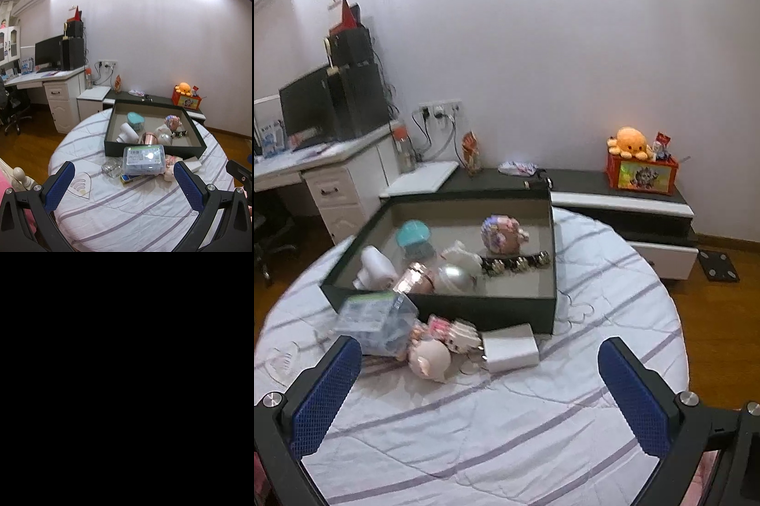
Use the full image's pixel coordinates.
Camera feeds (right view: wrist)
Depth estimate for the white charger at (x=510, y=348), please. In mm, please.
It's 256 millimetres away.

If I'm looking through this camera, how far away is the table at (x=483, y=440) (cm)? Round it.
Estimated at 20 centimetres.

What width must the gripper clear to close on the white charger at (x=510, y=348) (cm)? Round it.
Maybe 5 centimetres.

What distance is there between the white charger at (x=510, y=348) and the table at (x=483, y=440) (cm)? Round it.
9 centimetres or so.

